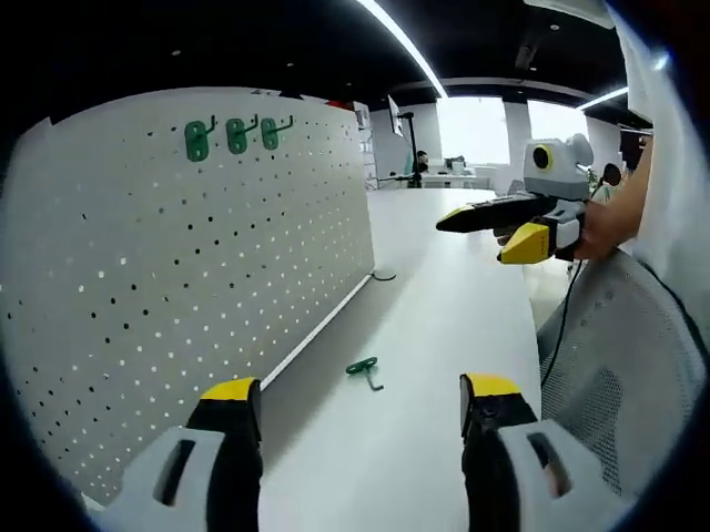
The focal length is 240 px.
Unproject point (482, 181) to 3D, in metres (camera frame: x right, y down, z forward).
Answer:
(1.898, -1.373, 3.052)

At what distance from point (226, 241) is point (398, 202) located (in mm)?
1275

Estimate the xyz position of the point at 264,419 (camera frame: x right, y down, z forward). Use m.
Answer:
(-0.116, 0.185, 0.232)

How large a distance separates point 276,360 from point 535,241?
33.6 centimetres

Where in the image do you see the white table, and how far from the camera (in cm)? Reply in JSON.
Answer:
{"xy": [444, 333], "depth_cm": 33.9}

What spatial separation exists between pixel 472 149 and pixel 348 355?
552.5 centimetres

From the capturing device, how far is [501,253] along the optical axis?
0.14 meters

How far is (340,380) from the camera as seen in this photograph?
0.941ft

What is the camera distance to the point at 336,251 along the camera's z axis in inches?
16.26

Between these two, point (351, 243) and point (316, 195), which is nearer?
point (316, 195)

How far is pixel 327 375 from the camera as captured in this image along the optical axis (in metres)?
0.30

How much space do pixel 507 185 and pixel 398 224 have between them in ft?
16.45

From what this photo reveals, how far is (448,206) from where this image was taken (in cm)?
113.1

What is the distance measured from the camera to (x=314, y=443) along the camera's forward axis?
203mm

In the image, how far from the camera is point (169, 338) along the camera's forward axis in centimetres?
16.6

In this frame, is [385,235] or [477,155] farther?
[477,155]

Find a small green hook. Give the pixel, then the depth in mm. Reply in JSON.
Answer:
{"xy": [365, 367], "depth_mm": 295}

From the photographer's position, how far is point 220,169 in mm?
198
